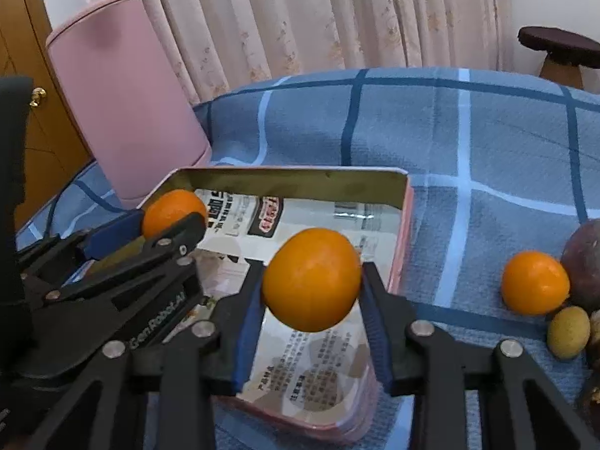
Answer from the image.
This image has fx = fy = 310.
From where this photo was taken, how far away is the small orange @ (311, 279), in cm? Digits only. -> 10.0
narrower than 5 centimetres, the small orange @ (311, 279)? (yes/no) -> Yes
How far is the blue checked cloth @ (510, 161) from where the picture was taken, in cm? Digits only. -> 20.9
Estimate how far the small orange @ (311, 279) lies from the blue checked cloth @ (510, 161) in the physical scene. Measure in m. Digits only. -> 0.204
